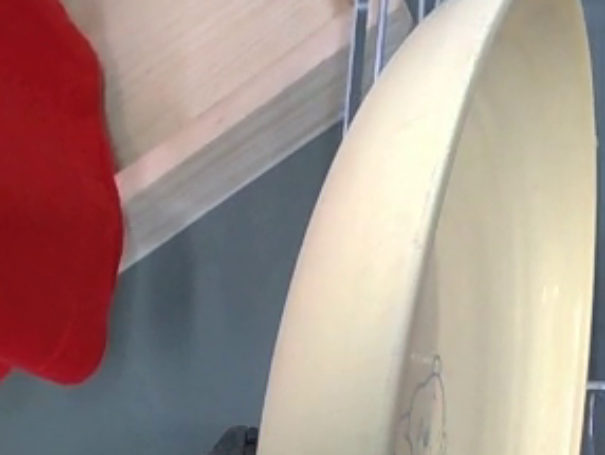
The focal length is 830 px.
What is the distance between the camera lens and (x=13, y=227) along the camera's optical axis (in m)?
0.32

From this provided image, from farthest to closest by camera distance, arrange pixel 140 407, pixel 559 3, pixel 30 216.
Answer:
pixel 140 407, pixel 30 216, pixel 559 3

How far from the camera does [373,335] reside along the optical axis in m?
0.09

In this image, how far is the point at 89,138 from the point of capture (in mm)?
433

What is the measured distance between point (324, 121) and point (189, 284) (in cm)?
11.3

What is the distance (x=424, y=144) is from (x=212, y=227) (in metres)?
0.36

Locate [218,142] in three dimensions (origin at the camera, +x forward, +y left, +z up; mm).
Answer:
(416, 41, 40)

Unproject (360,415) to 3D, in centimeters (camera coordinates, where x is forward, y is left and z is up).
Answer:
(8.8, -0.6, -2.0)

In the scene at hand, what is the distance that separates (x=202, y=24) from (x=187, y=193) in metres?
0.12

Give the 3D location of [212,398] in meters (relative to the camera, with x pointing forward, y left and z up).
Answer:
(0.421, 0.047, -0.089)

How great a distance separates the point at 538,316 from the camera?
0.771ft

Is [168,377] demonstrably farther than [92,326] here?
Yes

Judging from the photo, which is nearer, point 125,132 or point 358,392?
point 358,392

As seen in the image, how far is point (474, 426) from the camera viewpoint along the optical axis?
21.8 cm

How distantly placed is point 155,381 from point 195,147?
0.13 metres

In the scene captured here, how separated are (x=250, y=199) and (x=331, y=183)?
1.144 feet

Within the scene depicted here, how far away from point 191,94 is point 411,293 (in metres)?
0.41

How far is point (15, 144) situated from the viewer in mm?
355

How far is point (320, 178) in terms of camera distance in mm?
445

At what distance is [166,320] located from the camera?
44.5cm

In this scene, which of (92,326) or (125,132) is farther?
(125,132)

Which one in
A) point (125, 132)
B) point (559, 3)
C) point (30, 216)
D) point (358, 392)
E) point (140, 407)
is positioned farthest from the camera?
point (125, 132)

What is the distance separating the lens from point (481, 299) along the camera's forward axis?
8.35 inches
